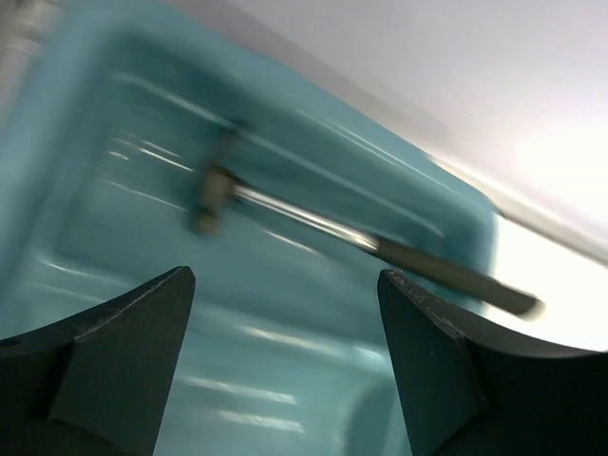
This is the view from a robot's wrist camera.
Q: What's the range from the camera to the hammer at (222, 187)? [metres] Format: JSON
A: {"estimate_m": 0.230}
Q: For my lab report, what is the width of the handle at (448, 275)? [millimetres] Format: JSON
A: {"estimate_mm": 16}
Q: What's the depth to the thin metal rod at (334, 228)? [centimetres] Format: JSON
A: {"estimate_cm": 23.7}
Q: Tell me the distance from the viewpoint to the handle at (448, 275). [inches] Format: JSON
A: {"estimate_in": 9.6}
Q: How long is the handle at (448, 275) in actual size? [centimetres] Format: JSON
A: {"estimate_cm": 11.4}
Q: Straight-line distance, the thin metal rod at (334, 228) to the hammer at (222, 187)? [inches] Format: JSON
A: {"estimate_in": 2.9}
